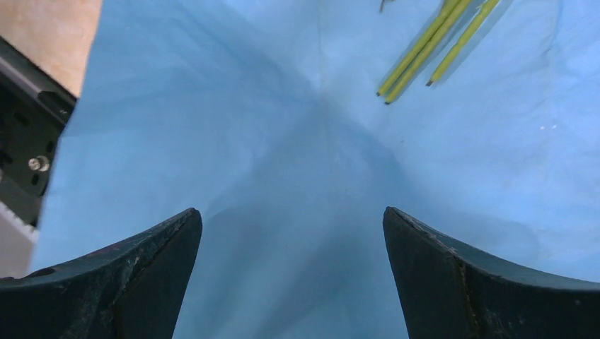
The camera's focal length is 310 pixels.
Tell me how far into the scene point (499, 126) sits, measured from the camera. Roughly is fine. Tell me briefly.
That's 18 cm.

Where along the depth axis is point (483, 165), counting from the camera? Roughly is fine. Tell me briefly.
Estimated at 18 cm.

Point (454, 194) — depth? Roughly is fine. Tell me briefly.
Around 19 cm.

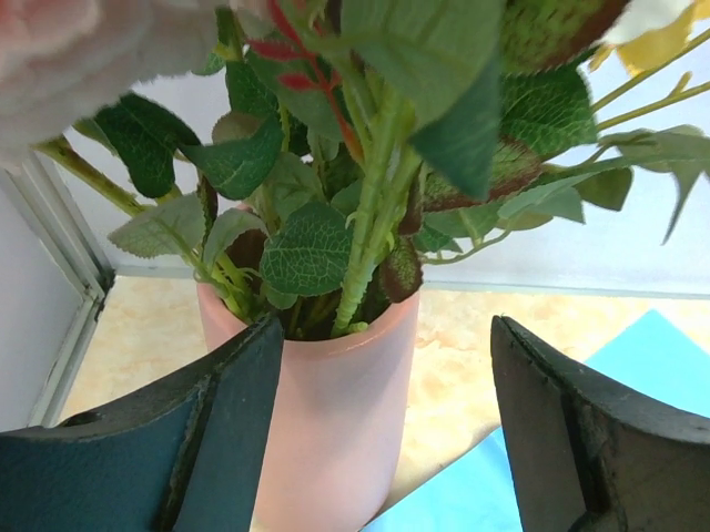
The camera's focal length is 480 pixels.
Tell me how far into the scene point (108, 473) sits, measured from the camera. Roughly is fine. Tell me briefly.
That's 6 cm.

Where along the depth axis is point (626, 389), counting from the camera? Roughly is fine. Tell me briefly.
Estimated at 9 cm.

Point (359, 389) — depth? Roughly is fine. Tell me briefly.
Around 19 cm.

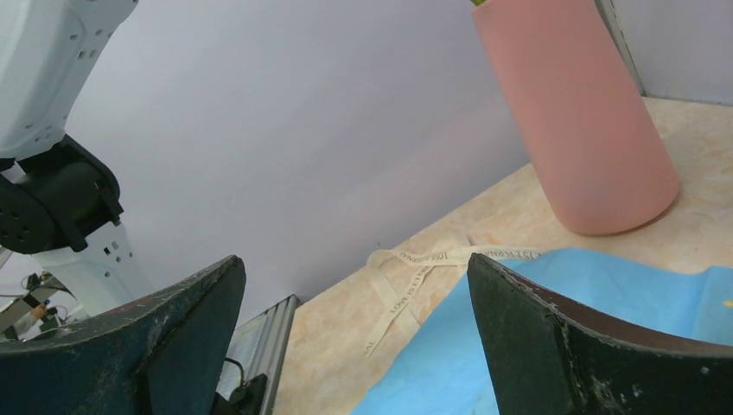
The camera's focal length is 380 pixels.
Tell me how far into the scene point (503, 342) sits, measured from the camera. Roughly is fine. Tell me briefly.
That's 11 cm.

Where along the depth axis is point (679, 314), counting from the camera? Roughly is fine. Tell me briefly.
Estimated at 29 cm.

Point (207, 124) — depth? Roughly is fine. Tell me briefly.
Around 65 cm.

